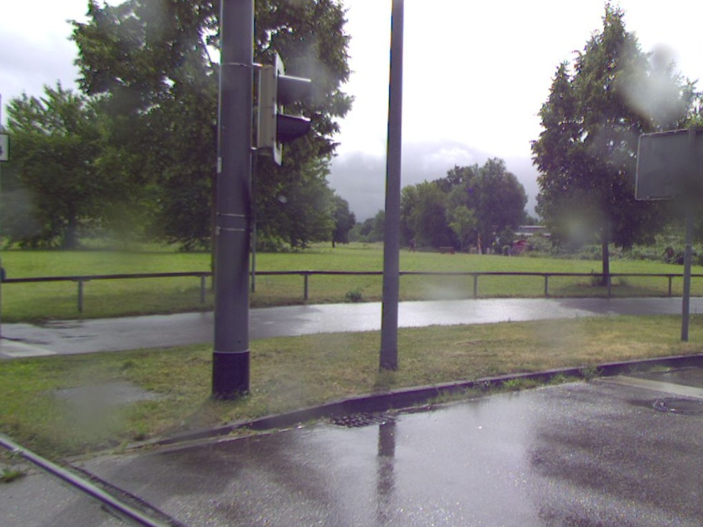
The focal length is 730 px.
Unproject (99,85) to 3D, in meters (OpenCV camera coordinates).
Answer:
(-5.24, -3.63, 16.60)

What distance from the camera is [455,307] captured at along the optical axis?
16.3m

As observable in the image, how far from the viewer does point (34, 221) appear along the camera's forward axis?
43.2 metres

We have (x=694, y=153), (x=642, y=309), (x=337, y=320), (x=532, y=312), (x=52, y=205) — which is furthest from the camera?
(x=52, y=205)

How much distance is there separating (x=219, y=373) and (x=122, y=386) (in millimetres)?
1449

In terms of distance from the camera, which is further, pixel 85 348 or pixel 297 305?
pixel 297 305

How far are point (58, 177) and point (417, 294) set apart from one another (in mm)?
31035

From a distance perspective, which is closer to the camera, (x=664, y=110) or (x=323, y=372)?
(x=323, y=372)

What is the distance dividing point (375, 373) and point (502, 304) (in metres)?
9.21

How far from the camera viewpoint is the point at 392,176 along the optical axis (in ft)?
27.8

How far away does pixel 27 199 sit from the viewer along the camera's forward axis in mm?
43762

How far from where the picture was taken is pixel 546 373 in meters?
8.32

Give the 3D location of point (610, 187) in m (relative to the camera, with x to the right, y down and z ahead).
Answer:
(7.66, -2.18, 20.86)

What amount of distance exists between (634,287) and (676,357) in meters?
13.5

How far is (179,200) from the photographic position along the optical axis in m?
42.4

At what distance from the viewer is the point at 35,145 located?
42.6m

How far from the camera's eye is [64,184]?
1680 inches

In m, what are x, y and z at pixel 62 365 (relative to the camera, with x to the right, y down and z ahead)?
(-3.26, 1.13, 9.07)

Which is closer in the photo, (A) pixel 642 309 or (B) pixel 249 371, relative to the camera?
(B) pixel 249 371

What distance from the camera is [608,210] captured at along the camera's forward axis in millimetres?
21797

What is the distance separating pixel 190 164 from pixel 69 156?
31413 millimetres

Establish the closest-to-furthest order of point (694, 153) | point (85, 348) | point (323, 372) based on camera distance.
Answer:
point (323, 372), point (85, 348), point (694, 153)

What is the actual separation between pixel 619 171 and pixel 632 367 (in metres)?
13.2
